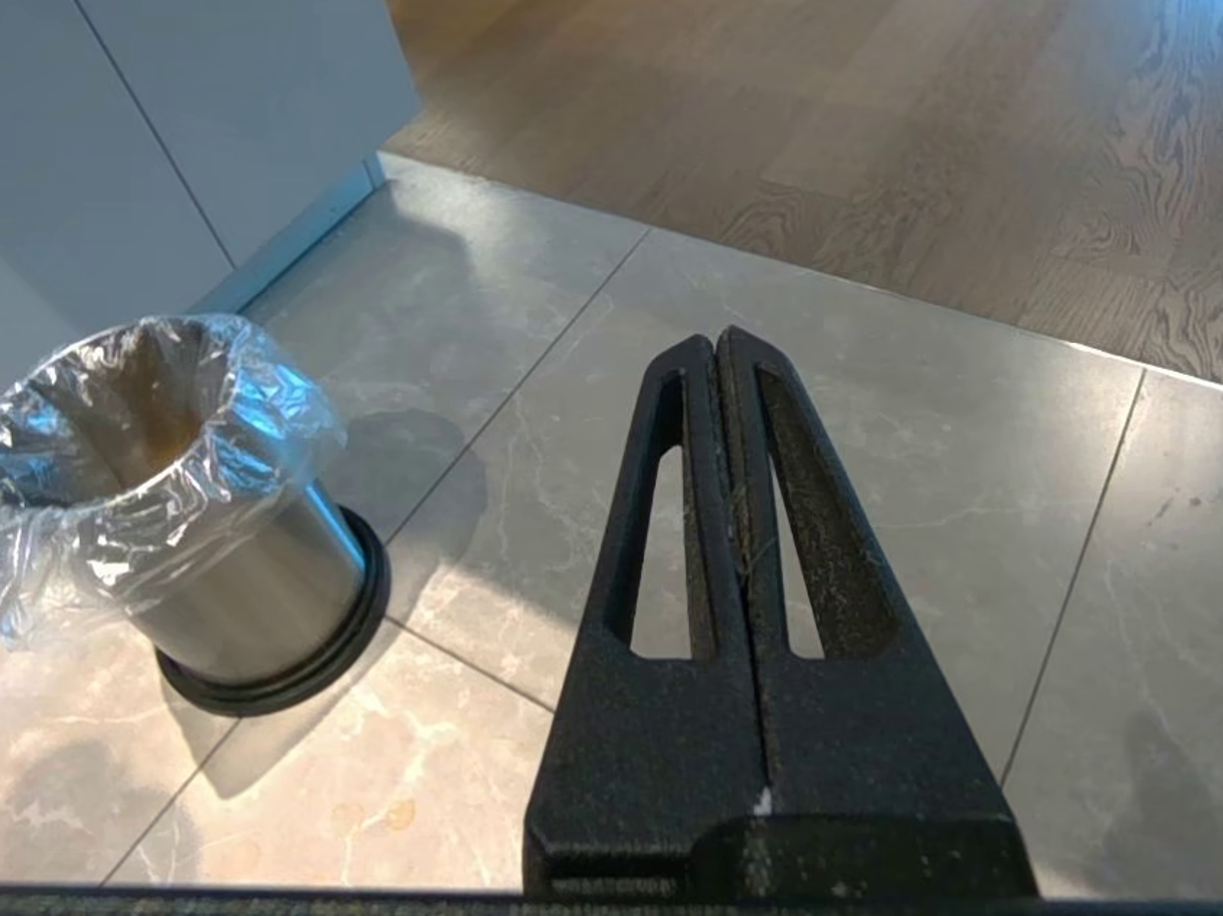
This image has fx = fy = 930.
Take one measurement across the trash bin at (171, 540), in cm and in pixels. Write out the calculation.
Real span ≈ 34.6 cm
Edges: (100, 335), (233, 716)
Apparent span = √((233 − 100)² + (716 − 335)²) = 404 px
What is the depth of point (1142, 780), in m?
0.685
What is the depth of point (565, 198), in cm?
123.1
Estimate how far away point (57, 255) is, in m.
0.892
